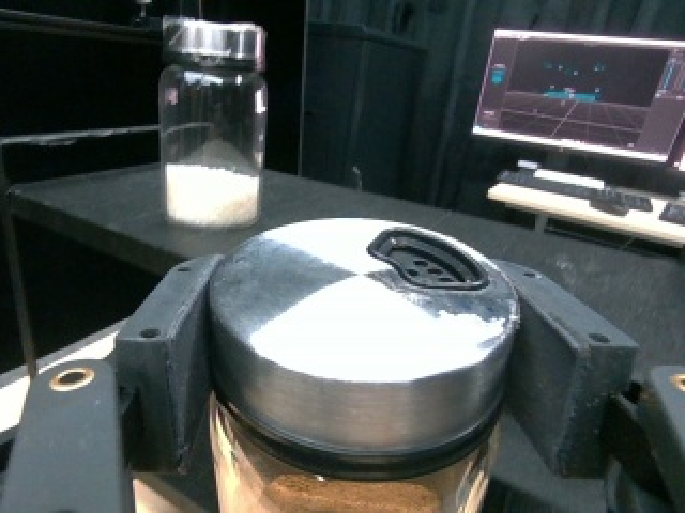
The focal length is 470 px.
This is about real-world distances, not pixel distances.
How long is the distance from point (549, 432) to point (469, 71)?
2206mm

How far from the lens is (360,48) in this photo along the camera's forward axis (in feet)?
4.872

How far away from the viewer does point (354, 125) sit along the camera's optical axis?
156.9 cm

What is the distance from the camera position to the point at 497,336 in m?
0.077

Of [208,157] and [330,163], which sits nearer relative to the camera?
[208,157]

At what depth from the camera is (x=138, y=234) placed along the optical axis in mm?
245

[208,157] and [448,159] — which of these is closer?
[208,157]

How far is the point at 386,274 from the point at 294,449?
0.118 ft

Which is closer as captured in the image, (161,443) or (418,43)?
(161,443)

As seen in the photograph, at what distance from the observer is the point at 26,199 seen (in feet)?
0.932

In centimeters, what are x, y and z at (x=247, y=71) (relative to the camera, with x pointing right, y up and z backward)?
(-5.2, 10.1, -24.9)

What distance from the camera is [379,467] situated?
0.234 feet

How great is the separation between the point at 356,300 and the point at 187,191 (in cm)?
19.9

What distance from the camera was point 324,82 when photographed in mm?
1567

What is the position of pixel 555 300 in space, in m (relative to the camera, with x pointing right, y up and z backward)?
(0.038, -0.008, -0.085)

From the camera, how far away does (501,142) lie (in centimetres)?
185.4

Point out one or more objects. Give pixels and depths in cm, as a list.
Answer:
- brown spice jar [362, 321]: 7.8 cm

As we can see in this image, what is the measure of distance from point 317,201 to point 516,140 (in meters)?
1.674
